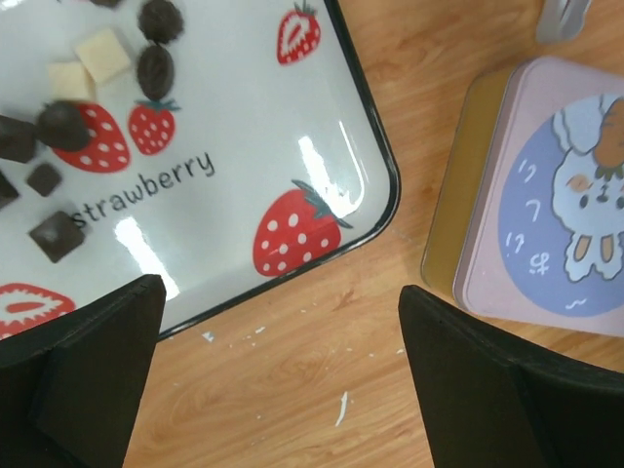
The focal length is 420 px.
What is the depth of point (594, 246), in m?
0.303
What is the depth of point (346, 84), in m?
0.310
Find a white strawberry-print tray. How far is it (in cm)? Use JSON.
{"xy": [252, 108], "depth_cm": 30.5}
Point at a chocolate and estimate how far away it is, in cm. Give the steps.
Pixel: (10, 136)
Endpoints: (7, 159), (15, 119)
Size in the image = sqrt((15 - 7)^2 + (159 - 119)^2) = 41 px
Physical size ≈ 2.6 cm
Distance = focal length * physical size / size in the image = 420 * 2.6 / 41 = 26.6 cm
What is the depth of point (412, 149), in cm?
33.3
